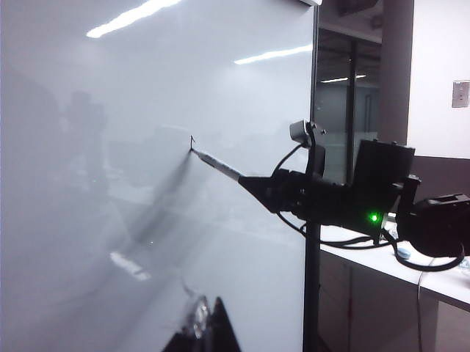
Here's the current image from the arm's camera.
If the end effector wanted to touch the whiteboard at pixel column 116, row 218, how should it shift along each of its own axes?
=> 17.2 centimeters left / 20.4 centimeters down / 32.3 centimeters forward.
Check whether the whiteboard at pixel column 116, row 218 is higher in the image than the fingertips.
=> Yes.
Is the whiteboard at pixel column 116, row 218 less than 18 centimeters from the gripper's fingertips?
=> No.
